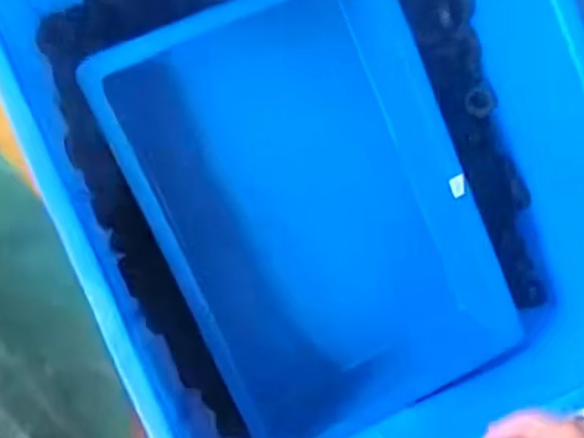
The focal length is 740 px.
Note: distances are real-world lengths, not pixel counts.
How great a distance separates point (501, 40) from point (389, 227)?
258 mm

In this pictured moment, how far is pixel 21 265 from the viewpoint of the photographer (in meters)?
0.985

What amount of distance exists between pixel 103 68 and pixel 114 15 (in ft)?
0.700

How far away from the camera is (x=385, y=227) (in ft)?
2.781

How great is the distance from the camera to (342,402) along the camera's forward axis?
856 mm

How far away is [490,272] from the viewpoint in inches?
32.06

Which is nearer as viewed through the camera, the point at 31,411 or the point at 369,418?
the point at 369,418

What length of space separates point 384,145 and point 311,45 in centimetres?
13.7

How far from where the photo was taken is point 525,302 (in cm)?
96.6

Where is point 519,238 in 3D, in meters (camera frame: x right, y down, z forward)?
(0.293, 0.025, 0.944)

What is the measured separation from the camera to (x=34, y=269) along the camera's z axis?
3.243ft

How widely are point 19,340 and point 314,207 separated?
43.8 cm

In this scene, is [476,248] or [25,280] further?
[25,280]

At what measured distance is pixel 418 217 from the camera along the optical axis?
839 mm

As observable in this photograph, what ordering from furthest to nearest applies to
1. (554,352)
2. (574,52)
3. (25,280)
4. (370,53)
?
(25,280) → (554,352) → (370,53) → (574,52)

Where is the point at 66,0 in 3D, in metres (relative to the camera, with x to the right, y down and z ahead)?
(-0.253, -0.245, 0.852)

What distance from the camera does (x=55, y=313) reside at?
3.259 ft

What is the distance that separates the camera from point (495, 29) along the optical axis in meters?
0.862

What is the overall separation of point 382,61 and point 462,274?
253 mm

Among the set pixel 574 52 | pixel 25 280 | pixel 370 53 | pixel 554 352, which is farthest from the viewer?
pixel 25 280

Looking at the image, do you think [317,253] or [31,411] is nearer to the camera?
[317,253]

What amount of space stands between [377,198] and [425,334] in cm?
16.6

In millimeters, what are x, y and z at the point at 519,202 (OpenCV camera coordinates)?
(285, -21, 921)
